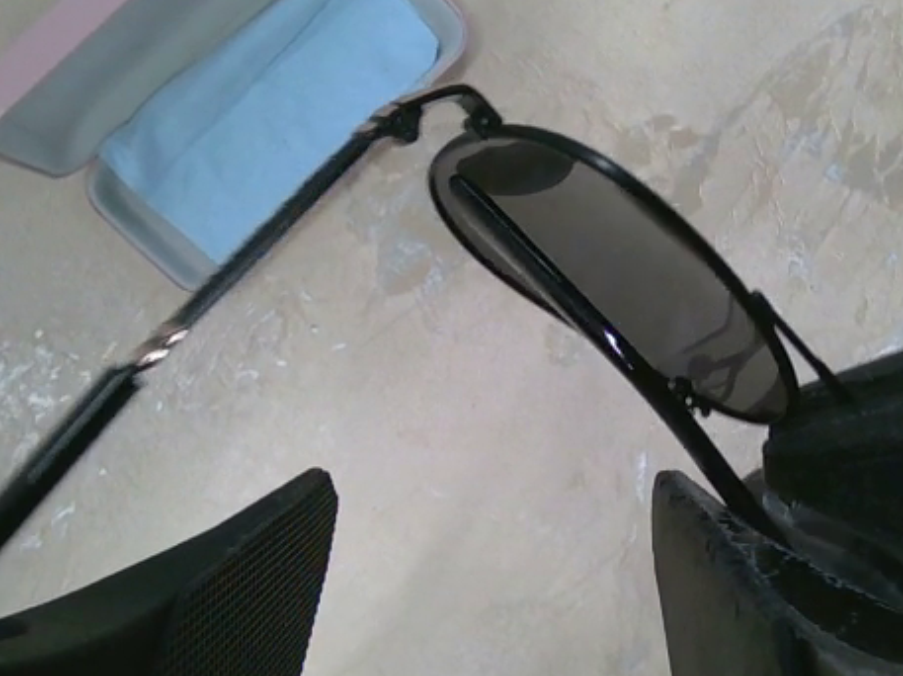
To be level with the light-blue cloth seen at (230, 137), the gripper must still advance 20.3 centimeters.
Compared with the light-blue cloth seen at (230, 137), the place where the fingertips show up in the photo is lower.
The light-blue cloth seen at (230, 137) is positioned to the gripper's left.
